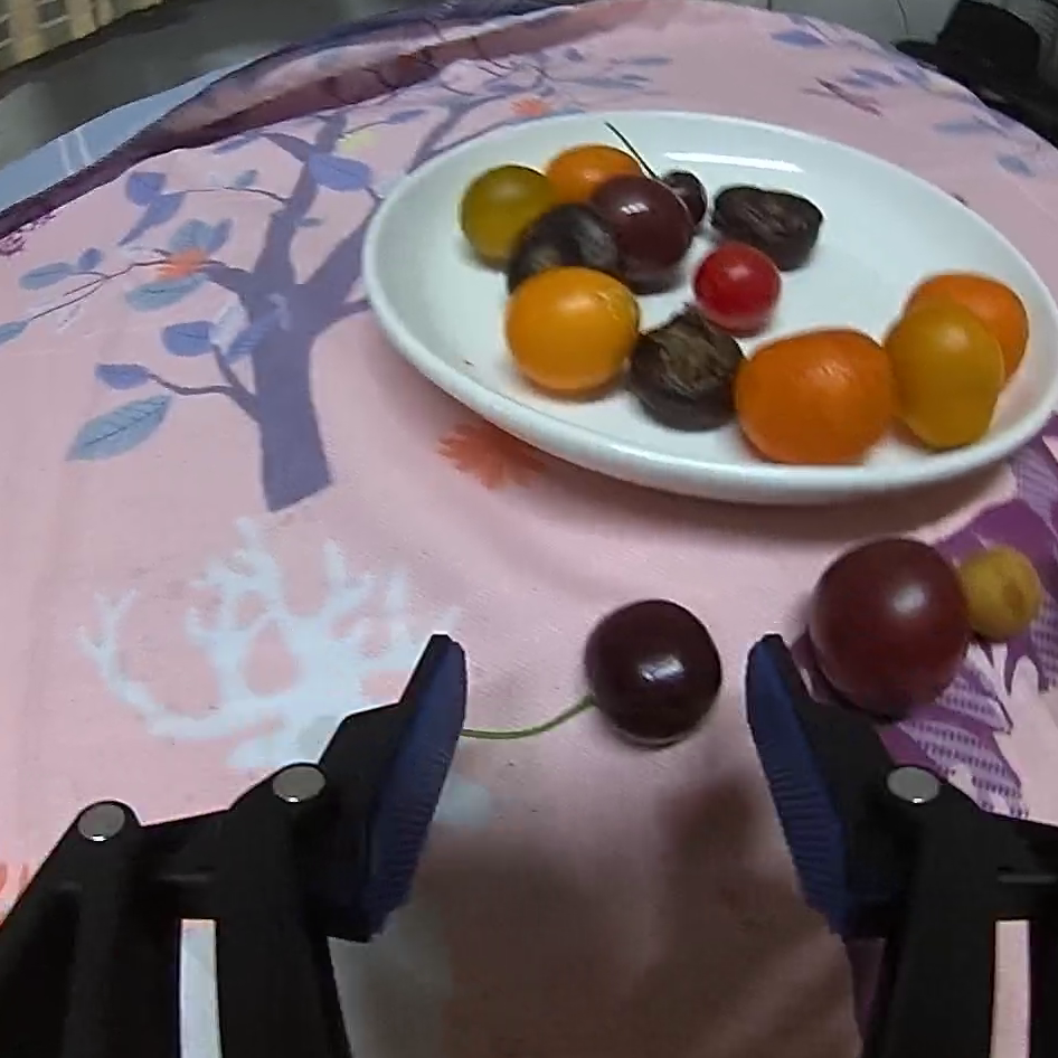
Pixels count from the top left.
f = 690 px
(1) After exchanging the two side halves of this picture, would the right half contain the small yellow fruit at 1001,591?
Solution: no
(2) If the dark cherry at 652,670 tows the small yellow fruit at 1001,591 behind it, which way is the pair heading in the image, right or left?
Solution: left
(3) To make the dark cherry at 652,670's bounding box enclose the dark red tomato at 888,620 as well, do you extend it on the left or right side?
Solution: right
